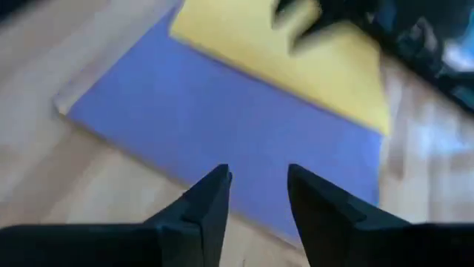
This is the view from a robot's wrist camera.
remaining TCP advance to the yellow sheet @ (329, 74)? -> Approximately 236mm
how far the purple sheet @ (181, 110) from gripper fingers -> Approximately 138mm
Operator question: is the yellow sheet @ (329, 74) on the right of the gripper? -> Yes
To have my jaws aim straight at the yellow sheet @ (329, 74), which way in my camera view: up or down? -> Up
